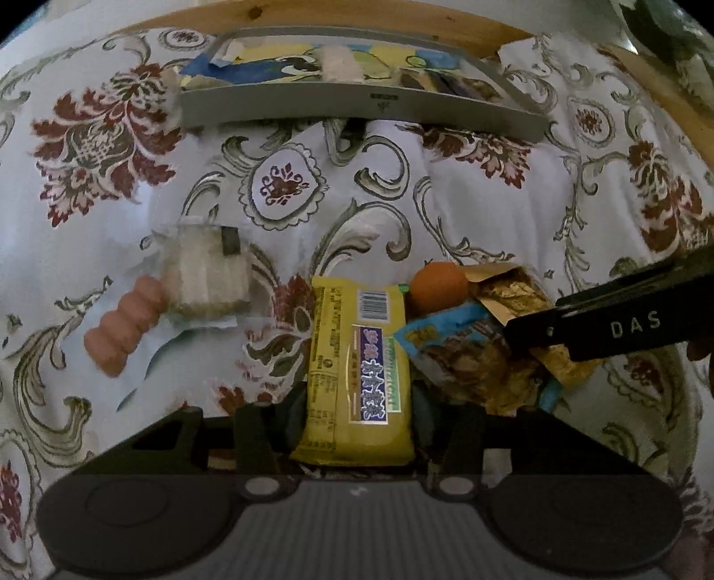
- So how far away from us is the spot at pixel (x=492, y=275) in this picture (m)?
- 0.194 metres
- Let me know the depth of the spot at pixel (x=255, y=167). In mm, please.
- 214 millimetres
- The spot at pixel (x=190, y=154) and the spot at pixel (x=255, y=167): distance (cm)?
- 7.5 centimetres
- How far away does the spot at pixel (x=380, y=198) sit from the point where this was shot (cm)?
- 20.8 centimetres
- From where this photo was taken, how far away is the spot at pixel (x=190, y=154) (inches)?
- 9.1 inches
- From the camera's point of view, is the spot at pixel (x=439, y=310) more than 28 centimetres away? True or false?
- false
